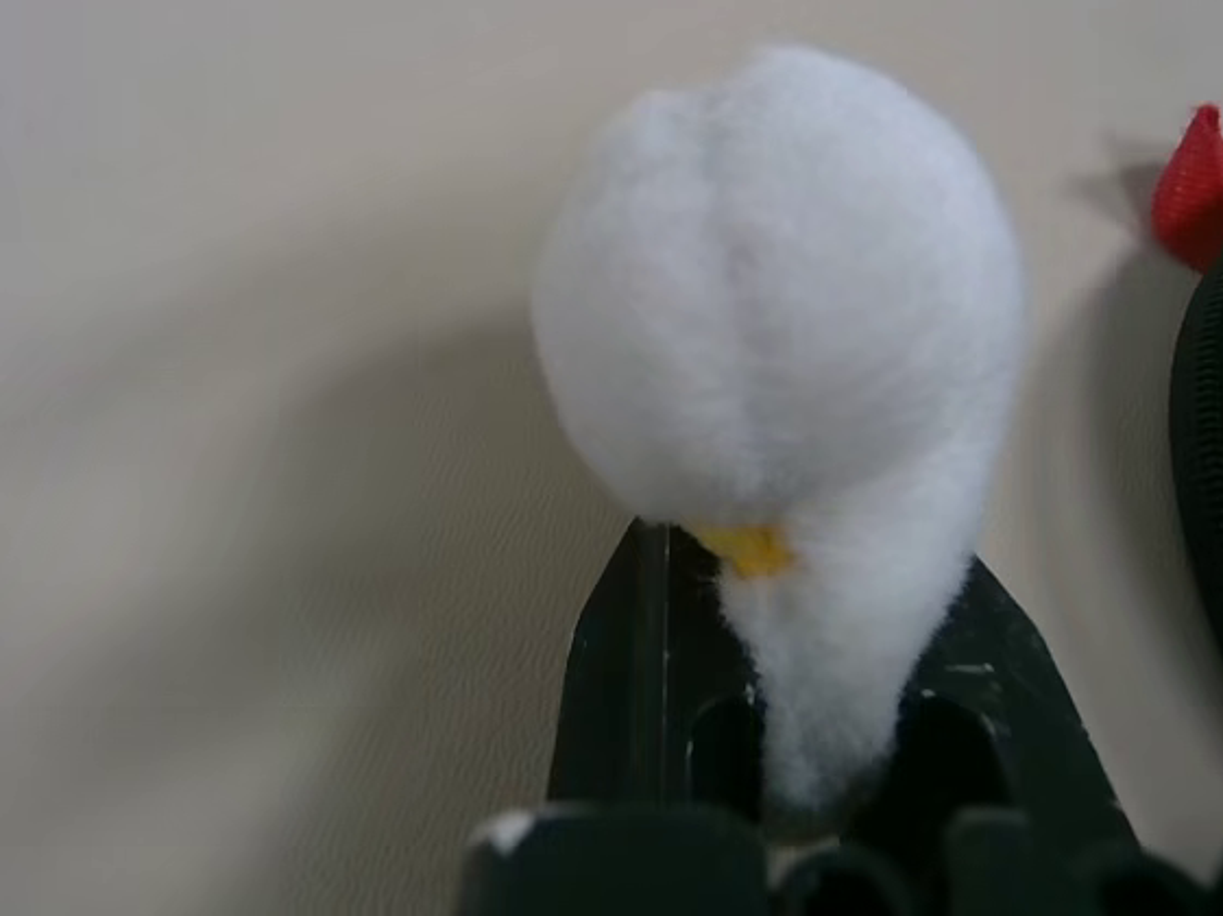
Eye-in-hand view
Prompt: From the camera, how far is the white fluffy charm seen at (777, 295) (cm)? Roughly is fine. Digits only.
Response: 6

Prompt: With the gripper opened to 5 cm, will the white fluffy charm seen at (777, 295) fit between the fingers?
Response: Yes.

